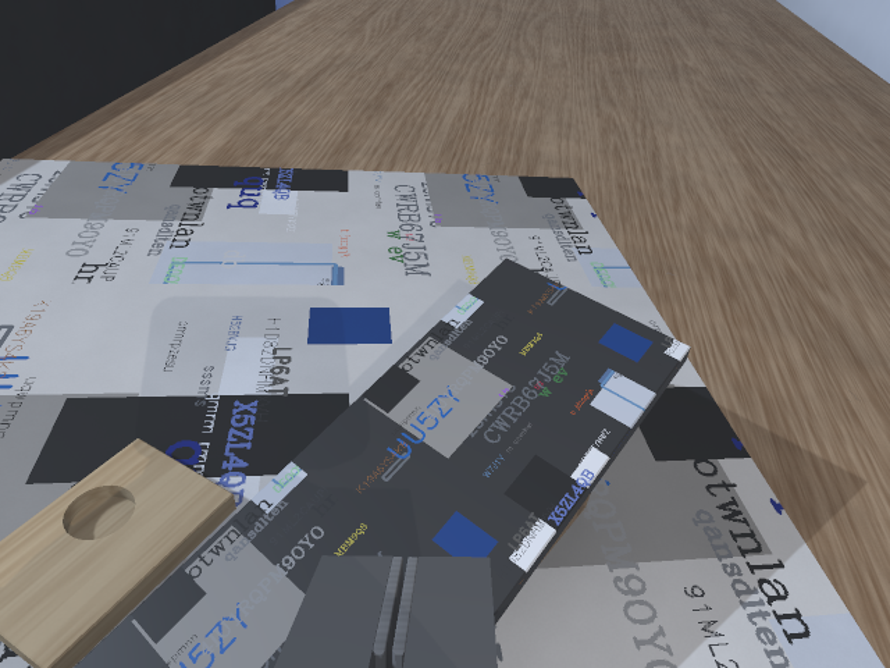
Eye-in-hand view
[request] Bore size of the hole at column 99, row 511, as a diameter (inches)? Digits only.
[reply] 0.8
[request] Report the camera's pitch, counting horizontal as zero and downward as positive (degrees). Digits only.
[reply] 38
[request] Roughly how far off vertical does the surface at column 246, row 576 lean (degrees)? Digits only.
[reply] 75
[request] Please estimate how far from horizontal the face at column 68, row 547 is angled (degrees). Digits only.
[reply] 0
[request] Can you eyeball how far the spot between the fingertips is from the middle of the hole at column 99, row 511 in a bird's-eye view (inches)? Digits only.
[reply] 4.7
